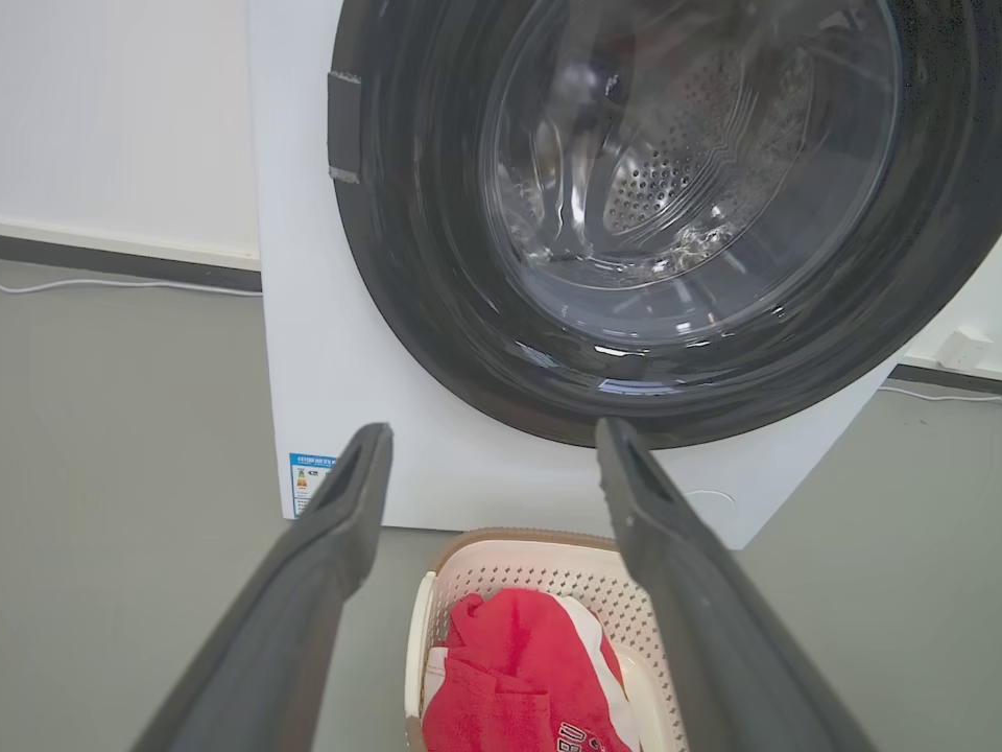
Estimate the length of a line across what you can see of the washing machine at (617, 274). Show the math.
Actual size ≈ 55.2 cm
Endpoints: (263, 274), (971, 274)
Size in the image = 971 − 263 = 708 px
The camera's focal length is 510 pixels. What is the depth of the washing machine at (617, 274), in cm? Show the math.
Distance from the camera = focal length × actual size ÷ size in the image = 510 × 55.2 ÷ 708 = 39.8 cm
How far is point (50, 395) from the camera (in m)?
0.680
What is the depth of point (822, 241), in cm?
40.1
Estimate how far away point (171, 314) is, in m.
0.870
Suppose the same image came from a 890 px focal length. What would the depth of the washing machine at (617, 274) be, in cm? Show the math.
Distance from the camera = focal length × actual size ÷ size in the image = 890 × 55.2 ÷ 708 = 69.4 cm
